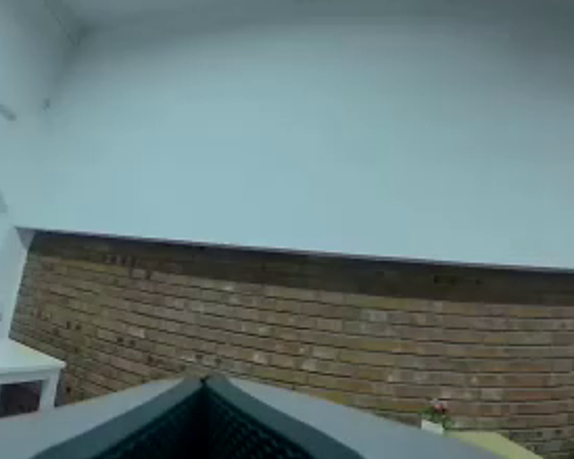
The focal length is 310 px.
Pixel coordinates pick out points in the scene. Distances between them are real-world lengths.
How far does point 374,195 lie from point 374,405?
865 mm

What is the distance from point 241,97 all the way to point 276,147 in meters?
0.373

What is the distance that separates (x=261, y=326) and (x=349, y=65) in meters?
1.352

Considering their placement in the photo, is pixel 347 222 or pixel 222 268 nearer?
pixel 347 222

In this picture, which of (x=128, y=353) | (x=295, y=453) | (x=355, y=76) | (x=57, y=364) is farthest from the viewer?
(x=355, y=76)

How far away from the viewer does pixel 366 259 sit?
1.406 meters

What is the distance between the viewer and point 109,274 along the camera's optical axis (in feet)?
4.884

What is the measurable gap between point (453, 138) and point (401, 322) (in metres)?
0.834

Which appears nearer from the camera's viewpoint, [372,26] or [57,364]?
[57,364]

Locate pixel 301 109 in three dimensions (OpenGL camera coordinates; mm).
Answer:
(84, 580, -1496)

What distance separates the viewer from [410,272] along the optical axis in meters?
1.373

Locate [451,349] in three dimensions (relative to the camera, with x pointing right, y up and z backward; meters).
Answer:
(0.703, -0.491, -1.261)

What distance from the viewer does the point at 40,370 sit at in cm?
99.6

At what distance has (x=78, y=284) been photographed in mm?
1484

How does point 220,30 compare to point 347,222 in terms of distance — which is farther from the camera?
point 220,30

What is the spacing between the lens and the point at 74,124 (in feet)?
5.463

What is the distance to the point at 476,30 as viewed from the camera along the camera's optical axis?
1.550 metres

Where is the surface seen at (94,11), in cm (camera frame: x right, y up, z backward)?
(-138.0, 170.8, -181.4)

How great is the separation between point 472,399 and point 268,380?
0.865 m

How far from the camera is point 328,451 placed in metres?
0.068

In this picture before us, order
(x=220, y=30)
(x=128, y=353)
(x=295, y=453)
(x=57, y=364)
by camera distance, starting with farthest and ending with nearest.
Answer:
(x=220, y=30) > (x=128, y=353) > (x=57, y=364) > (x=295, y=453)

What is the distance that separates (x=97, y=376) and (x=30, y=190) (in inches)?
48.94

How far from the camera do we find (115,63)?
5.840 ft
